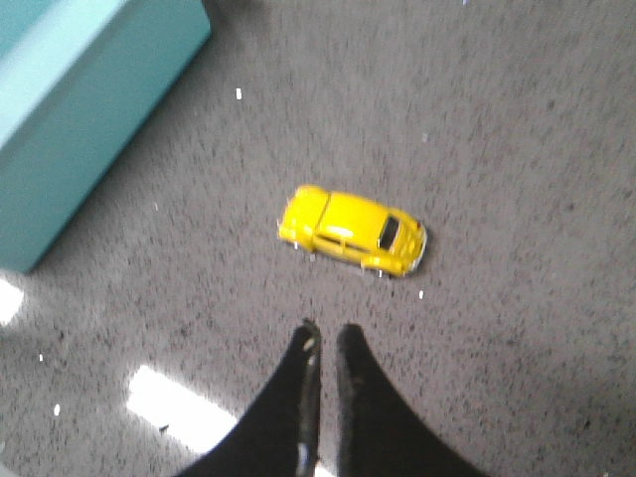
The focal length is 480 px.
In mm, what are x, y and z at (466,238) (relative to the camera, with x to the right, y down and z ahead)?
(104, 8, 351)

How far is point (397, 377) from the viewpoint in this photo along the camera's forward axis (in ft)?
1.065

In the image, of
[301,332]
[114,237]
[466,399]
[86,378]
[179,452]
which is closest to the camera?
[301,332]

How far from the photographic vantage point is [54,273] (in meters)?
0.413

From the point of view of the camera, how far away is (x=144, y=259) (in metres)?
0.400

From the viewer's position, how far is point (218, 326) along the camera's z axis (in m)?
0.364

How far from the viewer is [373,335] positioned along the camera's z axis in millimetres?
338

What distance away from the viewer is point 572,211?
0.342 metres

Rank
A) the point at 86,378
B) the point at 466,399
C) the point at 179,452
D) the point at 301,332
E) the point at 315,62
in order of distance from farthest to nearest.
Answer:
the point at 315,62, the point at 86,378, the point at 179,452, the point at 466,399, the point at 301,332

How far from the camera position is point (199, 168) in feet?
1.399

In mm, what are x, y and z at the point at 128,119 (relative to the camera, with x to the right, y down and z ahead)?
(-174, -98, 441)

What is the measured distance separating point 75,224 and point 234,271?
0.160 metres

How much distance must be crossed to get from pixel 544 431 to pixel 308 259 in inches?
7.45

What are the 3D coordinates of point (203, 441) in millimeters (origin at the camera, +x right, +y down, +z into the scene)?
(-81, 145, 333)

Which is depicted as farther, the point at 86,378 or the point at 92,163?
the point at 92,163

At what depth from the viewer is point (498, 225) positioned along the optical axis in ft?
1.147

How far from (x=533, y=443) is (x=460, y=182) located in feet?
0.596

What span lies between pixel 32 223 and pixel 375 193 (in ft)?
0.907

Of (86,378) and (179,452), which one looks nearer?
(179,452)

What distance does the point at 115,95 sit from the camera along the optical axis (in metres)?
0.417

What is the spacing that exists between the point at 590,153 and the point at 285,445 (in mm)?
360

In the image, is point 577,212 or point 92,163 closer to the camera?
point 577,212

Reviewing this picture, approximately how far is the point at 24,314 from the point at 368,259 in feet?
0.944
